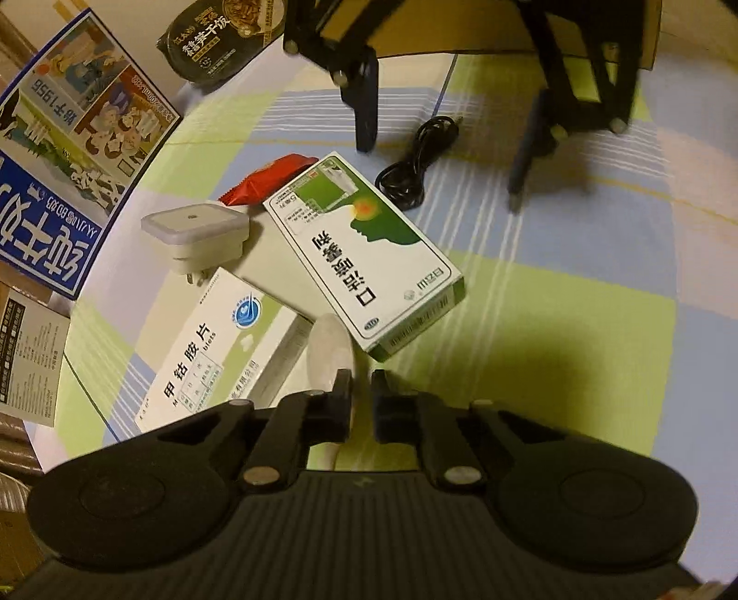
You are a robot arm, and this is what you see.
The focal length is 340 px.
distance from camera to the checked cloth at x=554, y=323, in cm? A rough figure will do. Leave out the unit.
14
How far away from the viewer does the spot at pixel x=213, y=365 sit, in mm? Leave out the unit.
162
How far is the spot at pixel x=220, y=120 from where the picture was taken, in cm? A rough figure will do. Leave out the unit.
32
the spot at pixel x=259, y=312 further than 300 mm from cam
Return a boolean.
False
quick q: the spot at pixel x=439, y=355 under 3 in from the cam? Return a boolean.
False
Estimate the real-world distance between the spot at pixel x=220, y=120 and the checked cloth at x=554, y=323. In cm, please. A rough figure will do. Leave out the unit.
36
